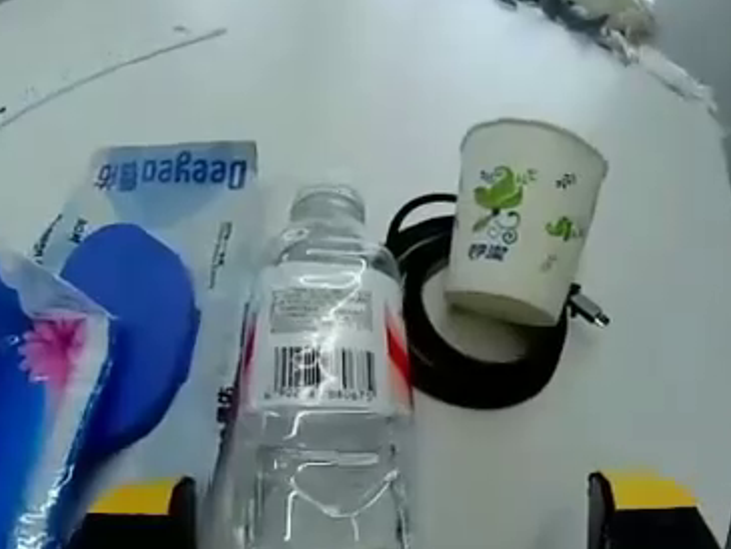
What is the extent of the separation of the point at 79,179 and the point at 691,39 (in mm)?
2228

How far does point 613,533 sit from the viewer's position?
0.220 feet

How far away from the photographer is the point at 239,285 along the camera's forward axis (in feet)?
0.579

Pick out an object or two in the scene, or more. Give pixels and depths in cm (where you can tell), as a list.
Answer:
- white paper cup (521,221): 16.4 cm
- black cable coil (469,379)
- clear plastic water bottle (327,409)

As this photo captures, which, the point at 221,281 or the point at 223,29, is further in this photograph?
the point at 223,29

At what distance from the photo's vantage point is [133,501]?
0.273 feet

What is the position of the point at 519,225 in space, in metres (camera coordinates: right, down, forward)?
(0.063, -0.021, 0.164)

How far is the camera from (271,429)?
11.1cm

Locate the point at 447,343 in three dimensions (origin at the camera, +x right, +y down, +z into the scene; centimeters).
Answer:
(3.6, 3.0, 18.2)

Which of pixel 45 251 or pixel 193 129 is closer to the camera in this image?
pixel 45 251

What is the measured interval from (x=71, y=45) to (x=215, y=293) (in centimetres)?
38.8

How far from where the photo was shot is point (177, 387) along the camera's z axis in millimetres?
143

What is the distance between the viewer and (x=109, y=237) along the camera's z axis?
0.575ft

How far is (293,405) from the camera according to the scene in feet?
0.364

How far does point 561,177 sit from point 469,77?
284 millimetres

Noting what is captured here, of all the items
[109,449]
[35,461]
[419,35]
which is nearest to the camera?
[35,461]

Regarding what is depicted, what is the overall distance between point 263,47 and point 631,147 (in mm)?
414

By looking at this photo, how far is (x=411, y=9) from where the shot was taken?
0.531m
